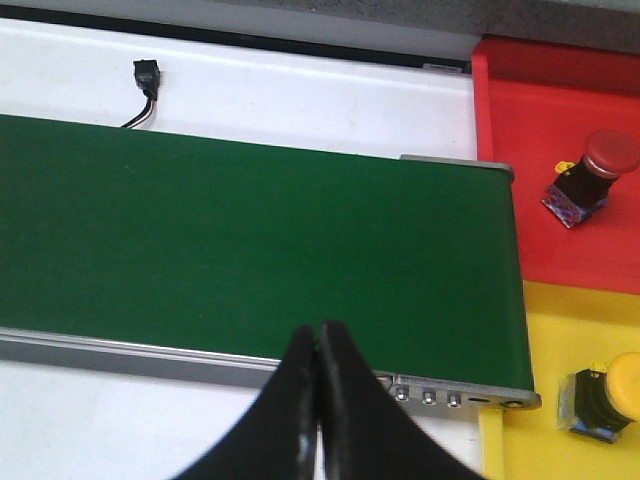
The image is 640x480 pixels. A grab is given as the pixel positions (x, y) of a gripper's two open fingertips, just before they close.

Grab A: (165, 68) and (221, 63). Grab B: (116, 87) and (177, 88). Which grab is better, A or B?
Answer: B

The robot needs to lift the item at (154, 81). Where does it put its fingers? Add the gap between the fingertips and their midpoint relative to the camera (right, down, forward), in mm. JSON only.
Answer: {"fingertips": [[121, 85], [174, 85]], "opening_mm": 48, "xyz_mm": [-156, -132, 458]}

